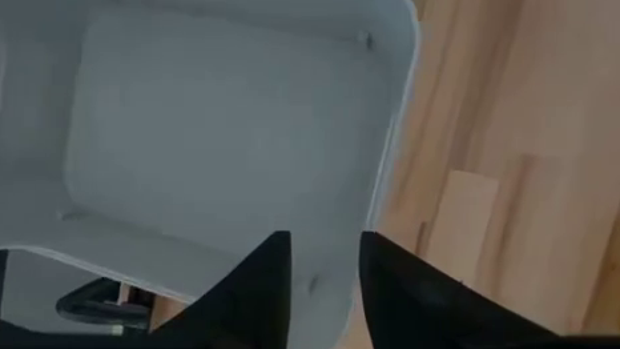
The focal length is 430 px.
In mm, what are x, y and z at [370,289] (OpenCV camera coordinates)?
(13, 25, 95)

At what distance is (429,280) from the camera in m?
0.078

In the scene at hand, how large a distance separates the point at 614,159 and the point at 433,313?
36.7 centimetres

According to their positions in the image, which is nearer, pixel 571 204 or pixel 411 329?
pixel 411 329

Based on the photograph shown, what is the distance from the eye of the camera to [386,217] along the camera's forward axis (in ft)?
1.275

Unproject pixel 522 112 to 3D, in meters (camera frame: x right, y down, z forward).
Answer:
(0.176, -0.051, 0.363)

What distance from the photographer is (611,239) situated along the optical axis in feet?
1.176

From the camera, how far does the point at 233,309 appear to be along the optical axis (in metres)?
0.065

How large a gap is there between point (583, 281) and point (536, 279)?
36 millimetres

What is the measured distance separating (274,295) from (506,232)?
0.346 m

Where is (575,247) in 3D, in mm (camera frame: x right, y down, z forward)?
(220, 60, 363)

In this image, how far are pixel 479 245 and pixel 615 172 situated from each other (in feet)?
0.394

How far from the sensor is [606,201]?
357 millimetres

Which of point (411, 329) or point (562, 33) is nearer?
point (411, 329)

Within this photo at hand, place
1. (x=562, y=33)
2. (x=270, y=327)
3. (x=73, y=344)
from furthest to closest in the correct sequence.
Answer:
(x=562, y=33) > (x=270, y=327) > (x=73, y=344)

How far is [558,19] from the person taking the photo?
353 mm

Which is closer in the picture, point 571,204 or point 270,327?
point 270,327

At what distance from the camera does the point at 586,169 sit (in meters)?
0.358

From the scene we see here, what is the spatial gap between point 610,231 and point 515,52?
0.165 meters

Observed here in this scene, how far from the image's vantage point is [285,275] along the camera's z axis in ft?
0.271

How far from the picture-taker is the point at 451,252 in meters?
0.381

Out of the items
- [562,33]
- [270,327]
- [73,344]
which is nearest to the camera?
[73,344]

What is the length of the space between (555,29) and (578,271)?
0.199 meters
